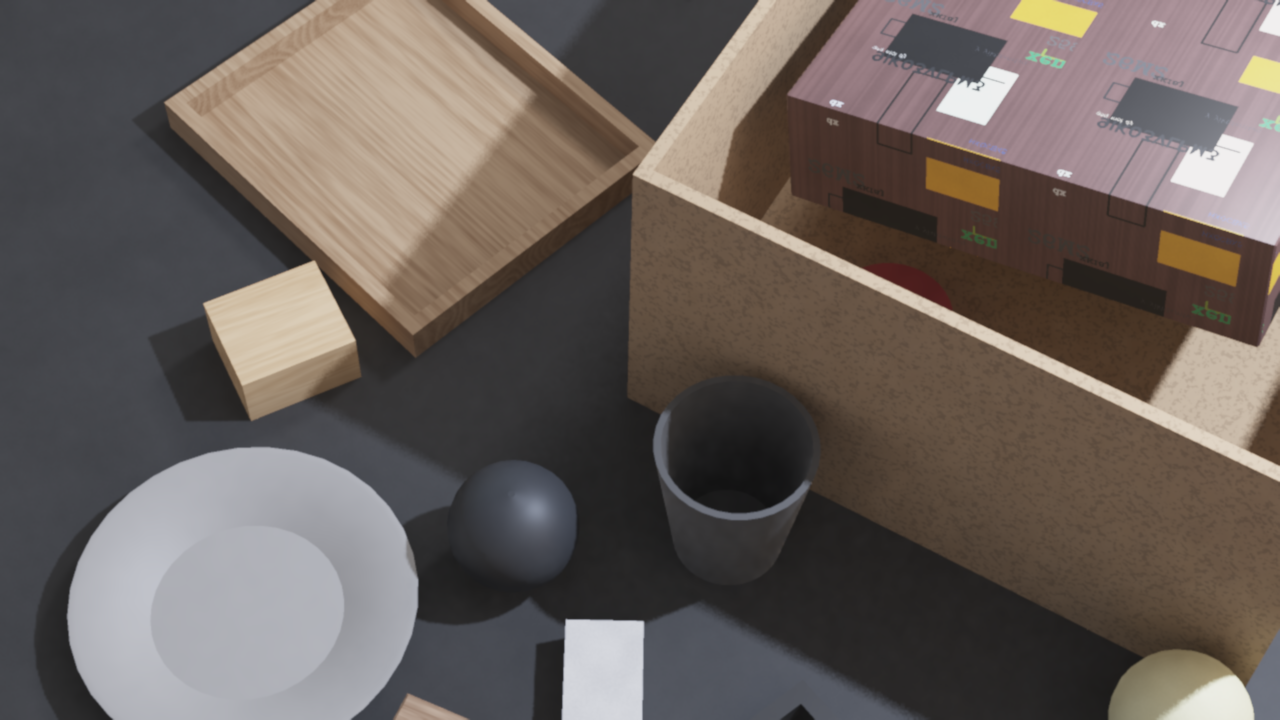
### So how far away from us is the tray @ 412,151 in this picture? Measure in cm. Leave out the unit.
112.0

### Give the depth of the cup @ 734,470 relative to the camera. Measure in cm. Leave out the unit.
100.9

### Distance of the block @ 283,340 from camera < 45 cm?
No

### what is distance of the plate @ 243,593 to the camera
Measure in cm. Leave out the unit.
98.9

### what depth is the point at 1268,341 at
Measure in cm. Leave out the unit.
106.9

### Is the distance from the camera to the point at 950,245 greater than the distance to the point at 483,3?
No

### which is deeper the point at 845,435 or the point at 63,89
point at 63,89

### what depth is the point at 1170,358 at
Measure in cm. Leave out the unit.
106.3

